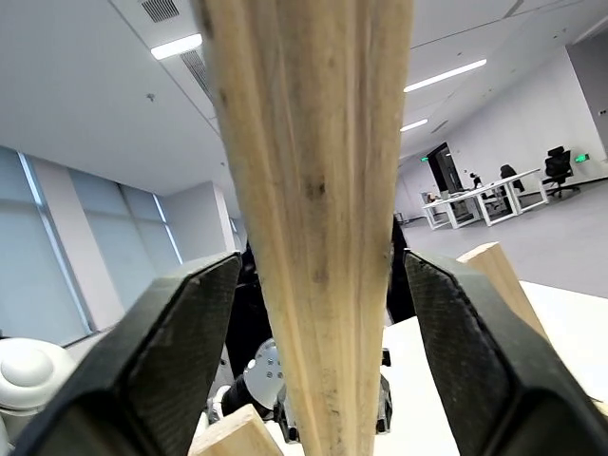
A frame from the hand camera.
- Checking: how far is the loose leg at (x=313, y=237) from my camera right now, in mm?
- 77 millimetres.
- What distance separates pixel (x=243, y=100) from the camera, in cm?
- 6.2 centimetres.
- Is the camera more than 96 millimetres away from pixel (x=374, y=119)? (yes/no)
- No.
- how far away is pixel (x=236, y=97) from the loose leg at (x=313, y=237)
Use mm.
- 37 millimetres.
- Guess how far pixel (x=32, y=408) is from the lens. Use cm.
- 22.6 centimetres.
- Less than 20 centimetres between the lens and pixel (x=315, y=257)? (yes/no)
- Yes.
